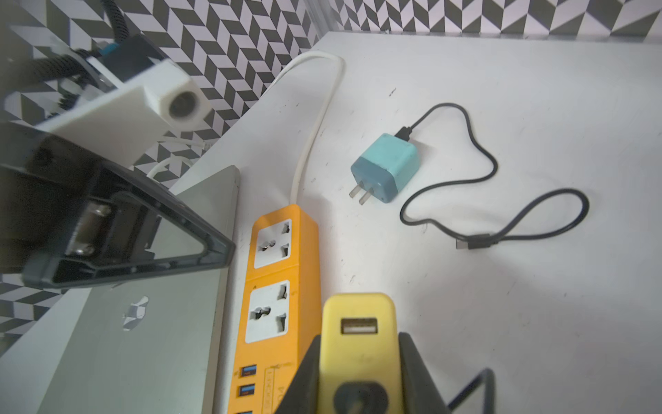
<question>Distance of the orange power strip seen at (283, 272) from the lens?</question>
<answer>16.7 cm</answer>
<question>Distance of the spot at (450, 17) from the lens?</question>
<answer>28.7 cm</answer>
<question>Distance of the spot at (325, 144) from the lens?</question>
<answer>27.8 cm</answer>
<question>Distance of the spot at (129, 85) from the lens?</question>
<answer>13.6 cm</answer>
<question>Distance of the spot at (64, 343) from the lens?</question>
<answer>28.7 cm</answer>
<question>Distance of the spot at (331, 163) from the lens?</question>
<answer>25.9 cm</answer>
